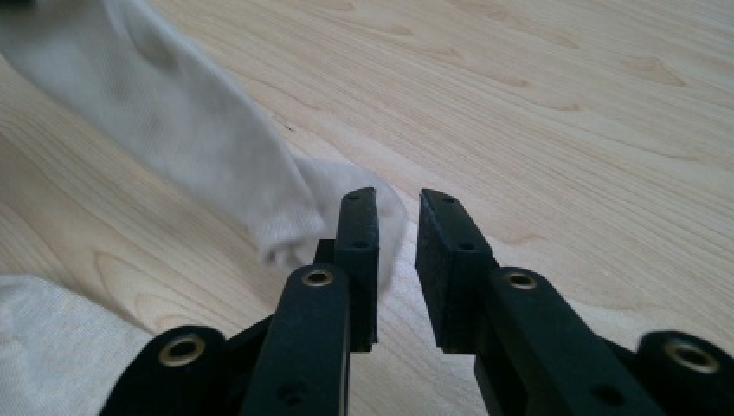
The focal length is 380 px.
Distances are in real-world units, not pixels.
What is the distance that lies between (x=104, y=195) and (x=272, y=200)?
0.085 meters

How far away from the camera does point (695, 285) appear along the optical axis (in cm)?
16.1

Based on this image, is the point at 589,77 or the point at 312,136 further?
the point at 589,77

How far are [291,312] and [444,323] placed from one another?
0.034 m

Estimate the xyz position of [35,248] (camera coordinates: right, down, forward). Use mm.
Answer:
(-147, 18, 166)

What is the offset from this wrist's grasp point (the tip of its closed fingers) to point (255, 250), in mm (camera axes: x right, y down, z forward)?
(-58, 12, 55)

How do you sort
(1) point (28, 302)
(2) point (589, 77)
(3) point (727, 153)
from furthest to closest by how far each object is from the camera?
(2) point (589, 77), (3) point (727, 153), (1) point (28, 302)

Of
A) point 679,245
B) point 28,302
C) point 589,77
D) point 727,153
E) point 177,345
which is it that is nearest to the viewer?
point 177,345

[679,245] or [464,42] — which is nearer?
[679,245]

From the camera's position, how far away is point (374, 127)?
20.8cm

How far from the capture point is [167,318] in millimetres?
150

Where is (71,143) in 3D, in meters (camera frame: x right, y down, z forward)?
(-0.157, -0.034, 0.199)

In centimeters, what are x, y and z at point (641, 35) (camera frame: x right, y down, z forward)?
(19.1, -12.0, 26.0)

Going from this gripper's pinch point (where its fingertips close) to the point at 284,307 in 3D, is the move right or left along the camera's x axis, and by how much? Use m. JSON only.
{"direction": "left", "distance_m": 0.022}

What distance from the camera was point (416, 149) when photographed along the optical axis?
200 mm

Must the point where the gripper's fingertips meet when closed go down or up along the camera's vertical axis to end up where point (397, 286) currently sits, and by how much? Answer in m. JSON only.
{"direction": "down", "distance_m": 0.027}

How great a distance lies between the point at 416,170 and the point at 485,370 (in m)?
0.129

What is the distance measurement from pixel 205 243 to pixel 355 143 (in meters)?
0.090

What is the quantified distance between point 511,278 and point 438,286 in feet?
0.053

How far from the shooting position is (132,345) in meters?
0.143

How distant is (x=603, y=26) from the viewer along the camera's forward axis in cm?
26.5

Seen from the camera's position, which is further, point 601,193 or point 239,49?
point 239,49

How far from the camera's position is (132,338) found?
0.473ft

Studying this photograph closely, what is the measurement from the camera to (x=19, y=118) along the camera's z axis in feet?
0.681

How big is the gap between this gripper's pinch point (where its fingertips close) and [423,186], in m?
0.079

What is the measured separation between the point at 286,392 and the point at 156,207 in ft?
0.526

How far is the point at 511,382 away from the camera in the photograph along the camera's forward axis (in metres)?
0.062
